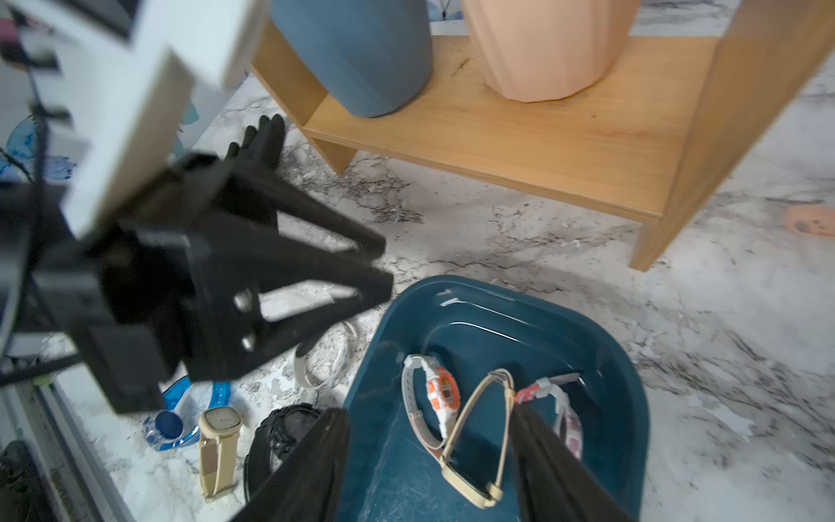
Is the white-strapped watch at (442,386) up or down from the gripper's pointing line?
In the gripper's frame, pointing straight at the white-strapped watch at (442,386) requires the gripper to move down.
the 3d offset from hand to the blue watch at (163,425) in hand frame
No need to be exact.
Should be 26 cm to the left, 18 cm down and 13 cm forward.
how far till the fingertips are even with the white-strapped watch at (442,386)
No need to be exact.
I'd say 9 cm.
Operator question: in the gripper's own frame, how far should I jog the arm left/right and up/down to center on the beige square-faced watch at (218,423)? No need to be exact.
Aligning the claw with the beige square-faced watch at (218,423) in the gripper's frame takes 19 cm to the left and 16 cm down.
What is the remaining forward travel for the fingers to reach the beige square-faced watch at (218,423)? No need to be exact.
Roughly 12 cm ahead of the tips.
